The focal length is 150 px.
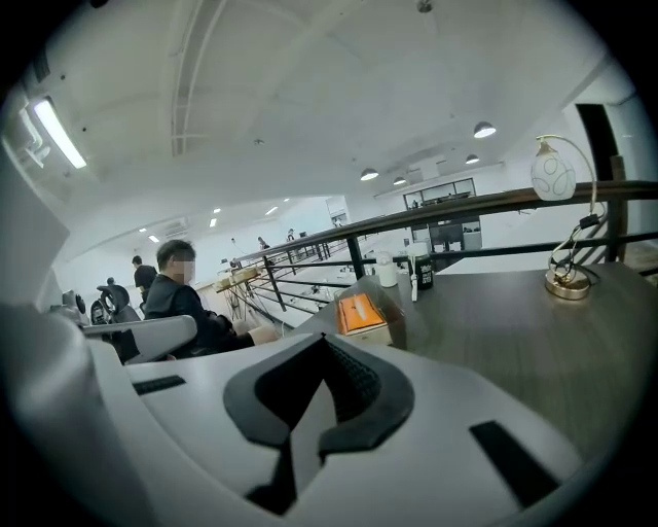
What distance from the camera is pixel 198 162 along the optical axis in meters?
2.102

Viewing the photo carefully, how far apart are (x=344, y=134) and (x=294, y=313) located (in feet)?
12.949

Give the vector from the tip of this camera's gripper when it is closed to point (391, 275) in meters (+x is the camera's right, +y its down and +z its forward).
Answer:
(0.255, 0.008, 0.470)

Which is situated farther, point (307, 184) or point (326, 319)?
point (307, 184)

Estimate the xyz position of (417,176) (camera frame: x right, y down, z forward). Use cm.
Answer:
(340.4, -310.8, 497.0)

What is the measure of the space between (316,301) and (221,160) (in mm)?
3092

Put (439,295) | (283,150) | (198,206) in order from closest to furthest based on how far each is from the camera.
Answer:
(439,295)
(198,206)
(283,150)

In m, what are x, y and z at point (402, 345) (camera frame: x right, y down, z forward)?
(0.162, 0.184, 0.292)

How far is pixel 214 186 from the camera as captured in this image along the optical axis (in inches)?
100.16

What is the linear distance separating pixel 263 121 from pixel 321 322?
341.9 centimetres

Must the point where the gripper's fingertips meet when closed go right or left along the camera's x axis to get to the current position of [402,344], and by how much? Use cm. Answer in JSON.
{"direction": "right", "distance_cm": 16.9}

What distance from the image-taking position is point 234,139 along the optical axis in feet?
7.252

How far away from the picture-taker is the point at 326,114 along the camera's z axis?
2450 millimetres

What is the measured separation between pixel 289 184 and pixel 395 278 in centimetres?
394.1

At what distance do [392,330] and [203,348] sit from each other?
821 millimetres

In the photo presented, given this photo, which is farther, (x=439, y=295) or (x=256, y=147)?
(x=256, y=147)

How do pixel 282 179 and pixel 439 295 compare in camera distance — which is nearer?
pixel 439 295

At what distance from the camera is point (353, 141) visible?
3.417 meters

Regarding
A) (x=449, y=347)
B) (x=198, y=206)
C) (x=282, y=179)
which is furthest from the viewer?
(x=282, y=179)

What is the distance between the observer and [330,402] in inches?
8.63

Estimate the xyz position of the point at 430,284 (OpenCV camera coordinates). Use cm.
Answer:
(35.4, 8.6, 47.6)

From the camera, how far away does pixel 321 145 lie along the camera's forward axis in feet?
10.736

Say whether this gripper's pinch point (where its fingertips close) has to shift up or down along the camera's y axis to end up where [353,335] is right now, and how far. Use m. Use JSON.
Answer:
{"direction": "down", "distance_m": 0.101}

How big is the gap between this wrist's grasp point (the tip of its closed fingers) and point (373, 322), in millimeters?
236

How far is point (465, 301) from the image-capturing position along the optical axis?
1.138 feet

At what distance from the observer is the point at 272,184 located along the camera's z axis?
3441 mm

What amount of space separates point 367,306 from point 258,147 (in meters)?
3.533
